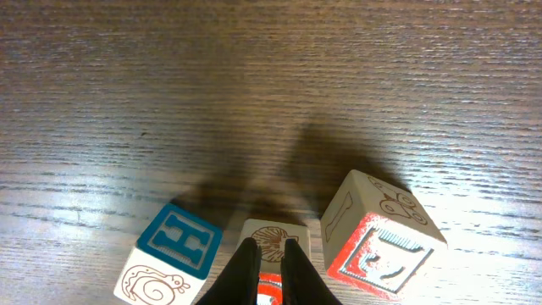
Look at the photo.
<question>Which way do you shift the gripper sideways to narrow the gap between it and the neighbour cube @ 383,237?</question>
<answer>right</answer>
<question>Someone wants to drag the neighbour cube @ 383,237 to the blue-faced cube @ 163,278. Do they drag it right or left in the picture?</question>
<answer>left</answer>
